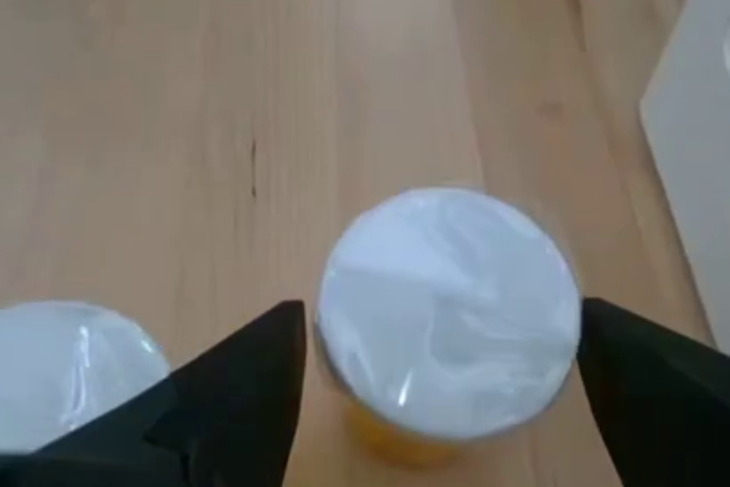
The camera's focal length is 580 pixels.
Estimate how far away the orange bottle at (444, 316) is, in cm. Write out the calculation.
Actual size ≈ 4.3 cm
Opposite edges: (336, 373), (561, 256)
Size in the image = sqrt((561 - 336)^2 + (373 - 256)^2) = 254 px
Distance from the camera = focal length * actual size / size in the image = 580 * 4.3 / 254 = 9.8 cm
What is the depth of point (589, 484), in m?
0.146
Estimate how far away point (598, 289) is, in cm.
17.2
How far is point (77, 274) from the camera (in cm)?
16.2
